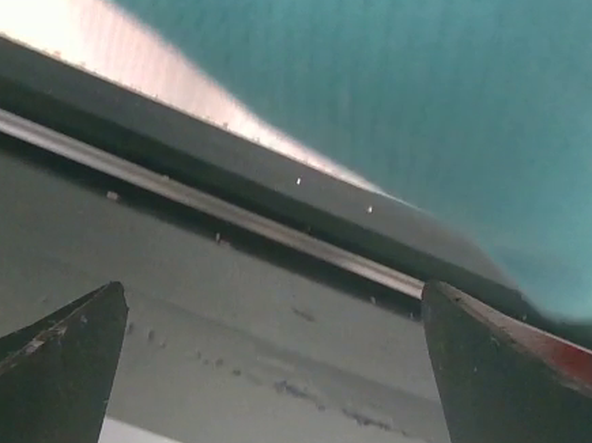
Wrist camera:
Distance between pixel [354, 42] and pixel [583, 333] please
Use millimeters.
Just about 133 mm.
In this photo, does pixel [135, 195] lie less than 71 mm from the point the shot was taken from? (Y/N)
N.
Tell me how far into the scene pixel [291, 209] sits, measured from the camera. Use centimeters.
I'd say 16.8 cm.
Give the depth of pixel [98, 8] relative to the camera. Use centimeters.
That's 13.6 cm.
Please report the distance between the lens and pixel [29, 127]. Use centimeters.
16.0 cm, roughly.
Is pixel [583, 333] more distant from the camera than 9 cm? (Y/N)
Y.
